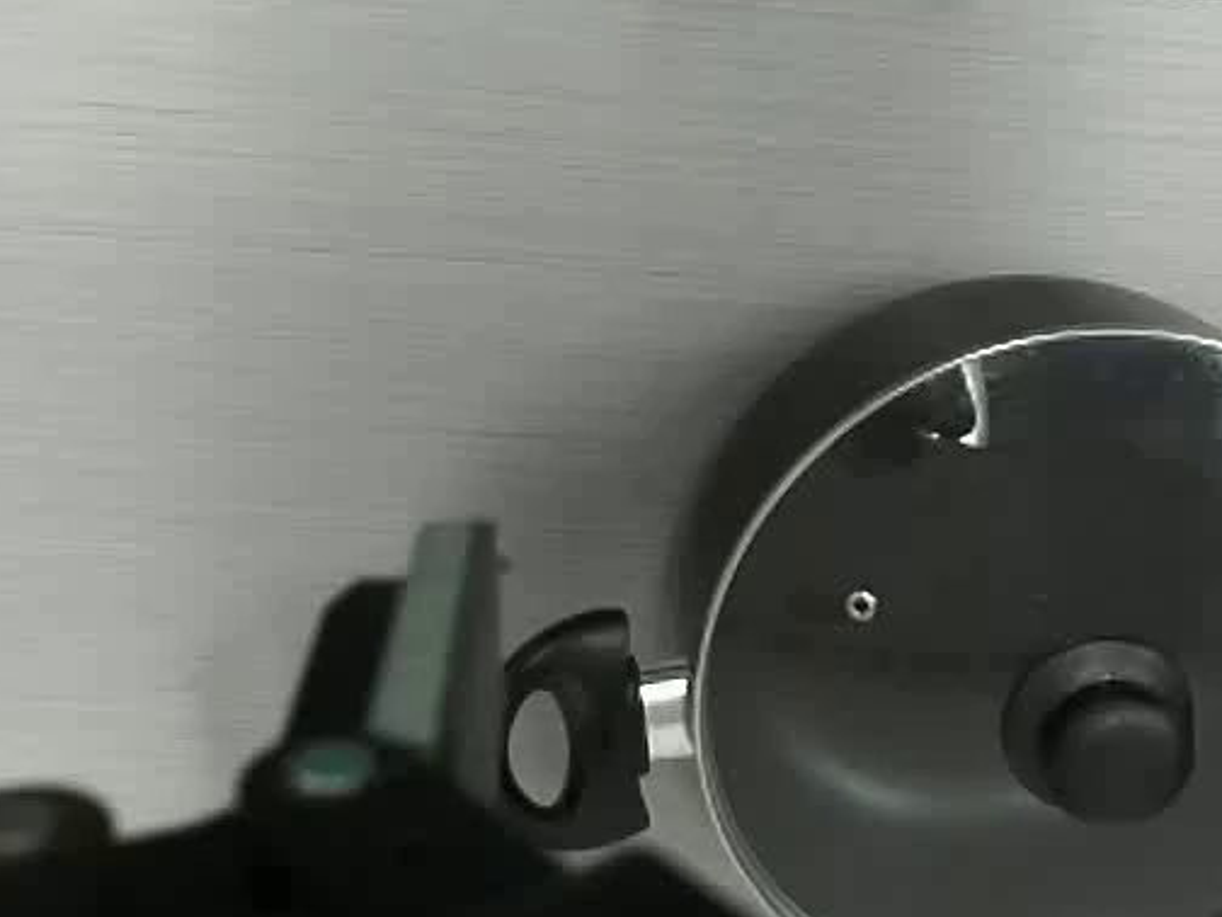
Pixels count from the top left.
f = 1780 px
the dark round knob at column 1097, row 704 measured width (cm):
5.9
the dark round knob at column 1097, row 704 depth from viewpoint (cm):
56.3
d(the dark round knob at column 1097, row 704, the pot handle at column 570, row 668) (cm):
16.8
